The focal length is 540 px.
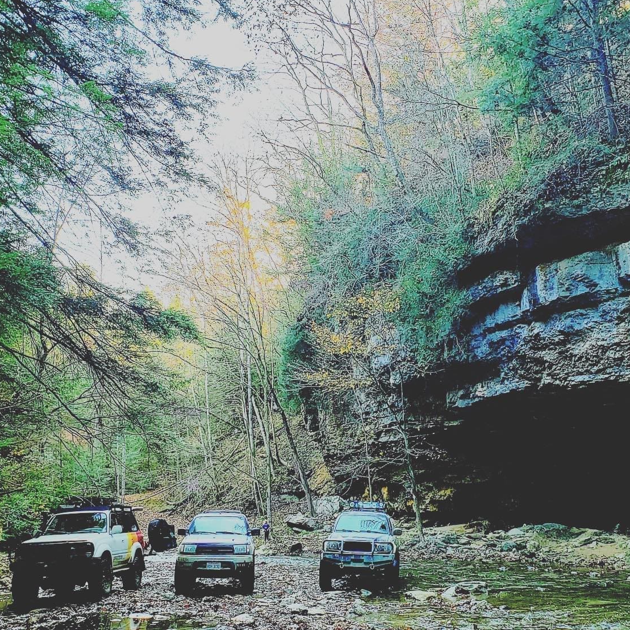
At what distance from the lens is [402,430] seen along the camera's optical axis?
64.4ft

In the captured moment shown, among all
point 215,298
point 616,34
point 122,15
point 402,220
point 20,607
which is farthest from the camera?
point 215,298

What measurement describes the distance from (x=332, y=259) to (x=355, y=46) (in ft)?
27.4

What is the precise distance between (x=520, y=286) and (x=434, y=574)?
9.11 m

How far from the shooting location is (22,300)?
22.3 ft

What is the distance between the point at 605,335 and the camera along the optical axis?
15062mm

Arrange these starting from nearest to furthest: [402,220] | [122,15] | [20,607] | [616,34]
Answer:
[122,15], [20,607], [616,34], [402,220]

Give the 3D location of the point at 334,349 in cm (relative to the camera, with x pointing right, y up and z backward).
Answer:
(84, -146, -2246)

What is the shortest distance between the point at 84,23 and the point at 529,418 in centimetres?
1621

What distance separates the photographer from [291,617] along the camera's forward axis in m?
8.55

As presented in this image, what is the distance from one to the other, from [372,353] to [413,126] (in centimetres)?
1011

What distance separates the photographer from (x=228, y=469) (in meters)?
35.1

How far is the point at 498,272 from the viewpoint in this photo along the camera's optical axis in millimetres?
17604

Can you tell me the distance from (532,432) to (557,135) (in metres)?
9.63

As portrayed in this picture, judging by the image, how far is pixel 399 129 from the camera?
25.0 meters

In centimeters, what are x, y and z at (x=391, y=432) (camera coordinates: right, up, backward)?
(331, -505, -2296)

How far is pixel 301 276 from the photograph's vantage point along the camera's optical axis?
89.2 feet

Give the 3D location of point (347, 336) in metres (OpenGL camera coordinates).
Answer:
(1.36, -0.90, -22.09)

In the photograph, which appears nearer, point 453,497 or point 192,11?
point 192,11

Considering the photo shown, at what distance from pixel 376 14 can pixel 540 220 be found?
12.0 metres

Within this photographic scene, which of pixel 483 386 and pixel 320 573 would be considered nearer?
pixel 320 573

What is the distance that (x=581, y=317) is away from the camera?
15603 mm
